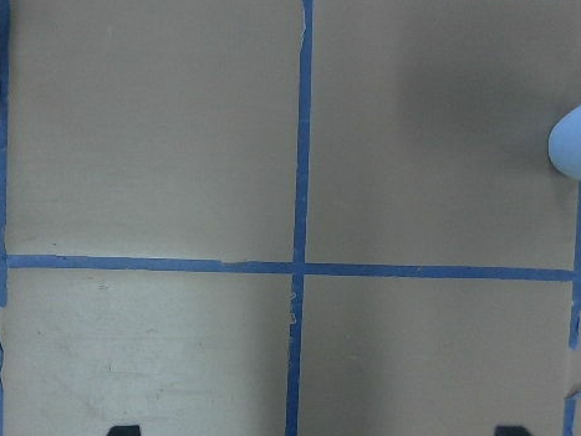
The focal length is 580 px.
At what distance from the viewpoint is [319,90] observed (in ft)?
1.580

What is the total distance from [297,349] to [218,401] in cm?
8.0

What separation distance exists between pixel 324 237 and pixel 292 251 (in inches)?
1.12

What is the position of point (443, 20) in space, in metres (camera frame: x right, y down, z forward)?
(0.127, -0.164, 0.490)

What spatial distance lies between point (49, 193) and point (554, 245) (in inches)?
16.79

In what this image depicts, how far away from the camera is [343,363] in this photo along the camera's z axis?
0.490m

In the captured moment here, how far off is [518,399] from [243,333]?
246 millimetres

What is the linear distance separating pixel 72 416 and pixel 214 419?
0.386 feet

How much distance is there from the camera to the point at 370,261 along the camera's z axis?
1.605 ft

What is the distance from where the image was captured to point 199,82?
1.549 feet

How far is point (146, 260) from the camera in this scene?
1.545 feet

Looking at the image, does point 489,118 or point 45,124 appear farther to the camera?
point 489,118

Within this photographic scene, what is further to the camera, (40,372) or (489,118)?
(489,118)

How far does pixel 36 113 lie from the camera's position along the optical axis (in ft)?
1.510

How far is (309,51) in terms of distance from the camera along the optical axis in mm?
480

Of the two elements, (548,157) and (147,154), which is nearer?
(147,154)

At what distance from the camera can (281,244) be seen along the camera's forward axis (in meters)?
0.482

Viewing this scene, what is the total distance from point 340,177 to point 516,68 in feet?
0.574

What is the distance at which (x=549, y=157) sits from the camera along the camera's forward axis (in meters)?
0.501

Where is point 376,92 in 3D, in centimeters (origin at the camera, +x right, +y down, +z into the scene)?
(7.1, -10.4, 48.6)

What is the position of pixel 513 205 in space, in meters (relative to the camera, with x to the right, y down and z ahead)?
(0.189, -0.010, 0.500)
